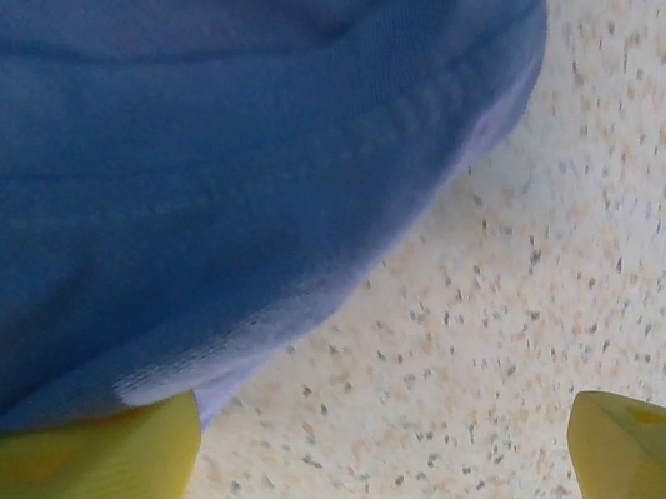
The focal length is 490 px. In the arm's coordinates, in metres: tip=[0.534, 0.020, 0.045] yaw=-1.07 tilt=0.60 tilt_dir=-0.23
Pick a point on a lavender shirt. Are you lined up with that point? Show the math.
Lavender shirt: at (201, 149)
Where the gripper would land if lowered vertically: (335, 372)
Error right in the picture ≈ -0.031 m
Error up in the picture ≈ 0.052 m
Picture right, in the arm's axes = (cos(yaw), sin(yaw)) = (cos(-1.07), sin(-1.07)) = (0.480, -0.877)
Picture up, in the arm's axes = (-sin(yaw), cos(yaw)) = (0.877, 0.480)
Move = error right × picture right + error up × picture up = -0.031 × (0.480, -0.877) + 0.052 × (0.877, 0.480) = (0.031, 0.052) m
Goal = tip + move = (0.534, 0.020) + (0.031, 0.052) = (0.565, 0.072) m
Distance to move = √(0.031² + 0.052²) = 0.061 m
Lined up (within 0.02 m)? 0.061 ≥ 0.02, so no
